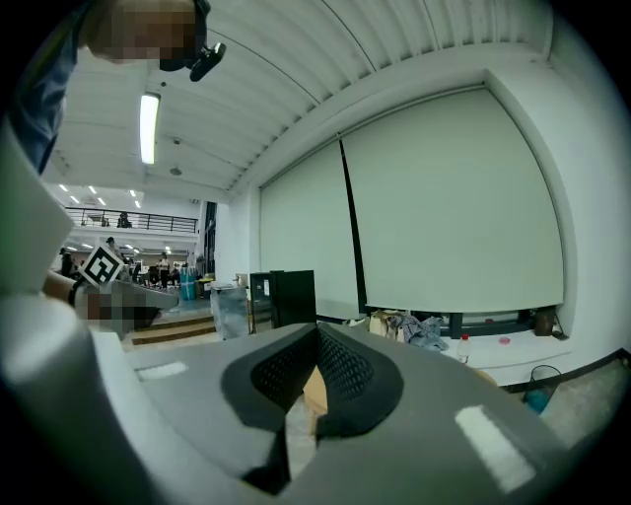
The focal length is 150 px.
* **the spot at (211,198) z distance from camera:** 285 cm
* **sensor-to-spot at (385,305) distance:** 125 cm
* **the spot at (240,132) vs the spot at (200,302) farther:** the spot at (200,302)
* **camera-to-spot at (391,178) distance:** 119 cm
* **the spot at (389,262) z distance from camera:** 123 cm
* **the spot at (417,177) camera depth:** 104 cm
